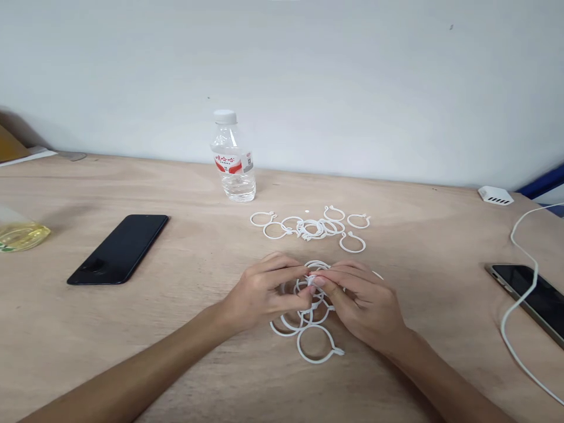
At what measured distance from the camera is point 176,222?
36.3cm

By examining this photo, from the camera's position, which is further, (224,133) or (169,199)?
(169,199)

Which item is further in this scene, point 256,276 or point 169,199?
point 169,199

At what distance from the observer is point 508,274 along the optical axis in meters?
0.320

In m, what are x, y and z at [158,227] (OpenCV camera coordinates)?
(-0.227, 0.039, 0.339)

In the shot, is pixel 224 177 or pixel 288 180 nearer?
pixel 224 177

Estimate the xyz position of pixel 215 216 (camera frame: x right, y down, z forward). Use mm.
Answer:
(-138, 12, 382)

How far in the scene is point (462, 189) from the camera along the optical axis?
1.749ft

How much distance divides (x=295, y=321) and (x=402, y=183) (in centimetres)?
55.4

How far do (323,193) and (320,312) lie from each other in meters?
0.329

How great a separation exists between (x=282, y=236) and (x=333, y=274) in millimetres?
148

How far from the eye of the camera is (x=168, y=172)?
0.508 meters

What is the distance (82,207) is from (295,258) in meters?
0.462

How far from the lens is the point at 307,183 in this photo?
0.491 m

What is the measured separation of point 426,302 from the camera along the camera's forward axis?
0.870 feet

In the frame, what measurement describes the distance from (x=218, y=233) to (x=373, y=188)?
0.423 metres

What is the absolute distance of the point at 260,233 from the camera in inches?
13.67

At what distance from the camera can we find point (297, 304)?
0.641 feet

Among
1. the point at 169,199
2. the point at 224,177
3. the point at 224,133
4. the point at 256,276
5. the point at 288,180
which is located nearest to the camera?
the point at 256,276

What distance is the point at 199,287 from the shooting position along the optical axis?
0.873 feet

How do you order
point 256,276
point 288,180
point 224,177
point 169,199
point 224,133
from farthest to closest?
1. point 288,180
2. point 169,199
3. point 224,177
4. point 224,133
5. point 256,276

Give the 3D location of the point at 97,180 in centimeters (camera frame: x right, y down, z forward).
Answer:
(-45.9, -10.2, 46.0)

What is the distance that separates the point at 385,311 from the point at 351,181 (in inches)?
16.74
